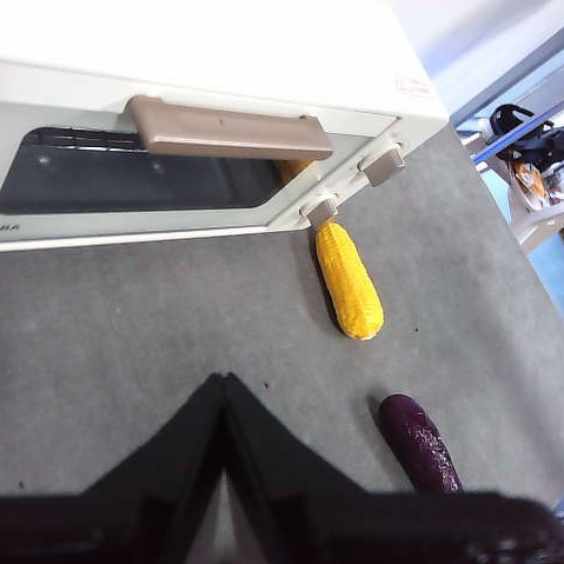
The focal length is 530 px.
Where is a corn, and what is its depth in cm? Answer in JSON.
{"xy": [356, 299], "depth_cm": 52.1}
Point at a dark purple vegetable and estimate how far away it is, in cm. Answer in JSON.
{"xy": [410, 432], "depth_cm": 49.7}
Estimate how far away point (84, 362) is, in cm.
39.0
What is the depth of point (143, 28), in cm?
26.5
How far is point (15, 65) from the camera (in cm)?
21.8
